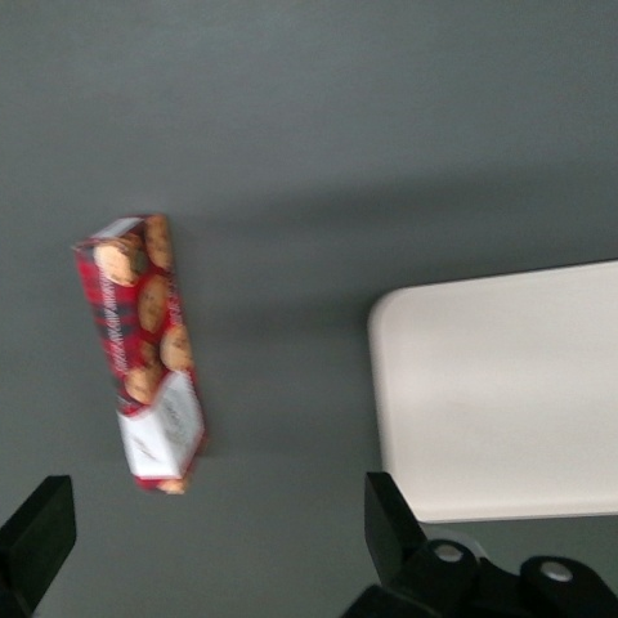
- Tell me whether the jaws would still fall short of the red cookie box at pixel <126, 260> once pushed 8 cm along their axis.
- yes
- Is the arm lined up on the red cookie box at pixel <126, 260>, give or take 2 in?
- no
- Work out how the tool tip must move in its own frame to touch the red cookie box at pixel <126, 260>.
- left by 7.4 cm / up by 5.9 cm / forward by 19.6 cm
